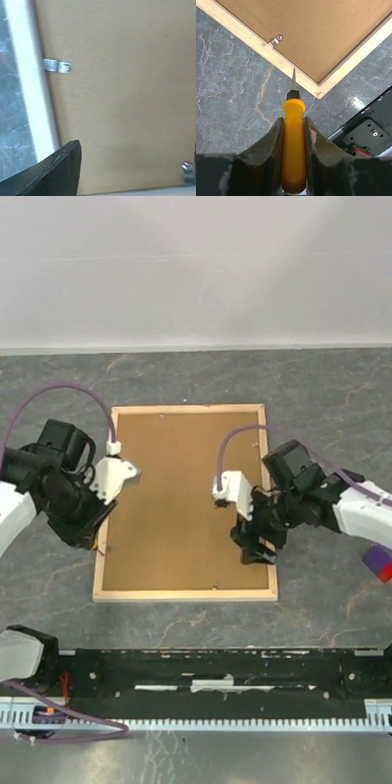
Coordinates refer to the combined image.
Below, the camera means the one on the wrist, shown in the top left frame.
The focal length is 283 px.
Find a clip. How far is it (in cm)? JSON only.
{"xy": [57, 66], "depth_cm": 19.8}
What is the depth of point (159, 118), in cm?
19.7
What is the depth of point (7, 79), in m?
0.215
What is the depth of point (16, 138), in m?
0.222
